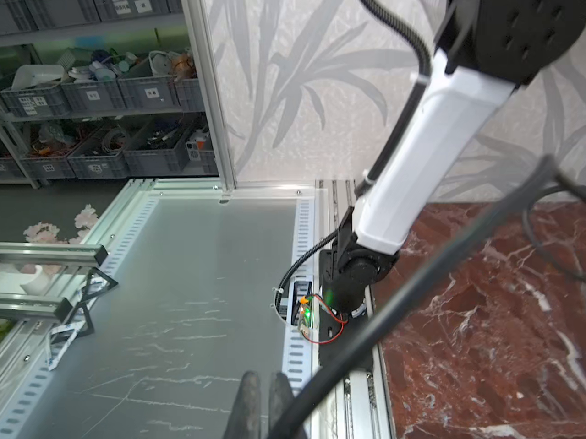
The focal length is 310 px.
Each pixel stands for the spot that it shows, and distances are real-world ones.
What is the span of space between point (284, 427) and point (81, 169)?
260.4cm

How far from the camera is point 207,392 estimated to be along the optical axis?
0.408 m

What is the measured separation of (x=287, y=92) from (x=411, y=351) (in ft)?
1.578

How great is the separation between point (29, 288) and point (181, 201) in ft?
1.087

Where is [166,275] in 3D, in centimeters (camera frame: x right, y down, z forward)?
(-23.8, 9.7, 55.6)

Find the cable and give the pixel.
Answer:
(403, 295)

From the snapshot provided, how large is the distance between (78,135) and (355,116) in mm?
2501

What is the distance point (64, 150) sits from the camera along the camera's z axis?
2.169 metres

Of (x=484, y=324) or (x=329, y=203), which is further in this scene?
(x=329, y=203)

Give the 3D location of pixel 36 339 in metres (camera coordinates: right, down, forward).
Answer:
(-0.421, 0.185, 0.469)

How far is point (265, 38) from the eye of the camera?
22.32 inches

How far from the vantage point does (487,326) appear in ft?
1.549

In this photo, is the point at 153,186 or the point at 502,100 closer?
the point at 502,100

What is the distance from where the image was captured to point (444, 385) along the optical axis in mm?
416

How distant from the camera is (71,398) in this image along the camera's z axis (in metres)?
0.404

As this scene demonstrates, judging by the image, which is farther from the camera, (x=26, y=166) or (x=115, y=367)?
(x=26, y=166)

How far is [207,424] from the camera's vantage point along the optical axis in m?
0.382

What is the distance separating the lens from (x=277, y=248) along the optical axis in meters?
0.594
